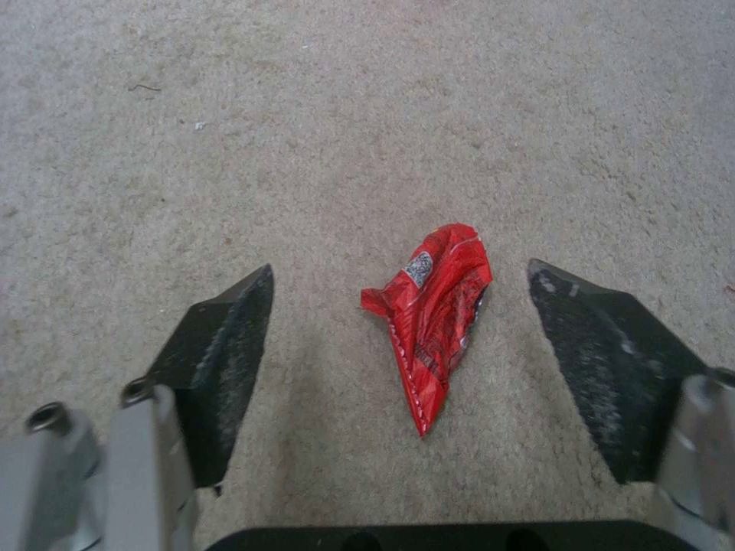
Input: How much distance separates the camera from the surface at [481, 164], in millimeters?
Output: 216 millimeters.
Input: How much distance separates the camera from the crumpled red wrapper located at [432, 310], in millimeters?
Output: 159 millimeters.
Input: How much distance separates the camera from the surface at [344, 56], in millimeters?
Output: 257 millimeters.
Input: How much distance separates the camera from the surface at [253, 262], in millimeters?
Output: 184 millimeters.
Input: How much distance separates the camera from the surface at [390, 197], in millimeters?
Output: 205 millimeters.
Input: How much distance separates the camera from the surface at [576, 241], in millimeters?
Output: 193 millimeters.
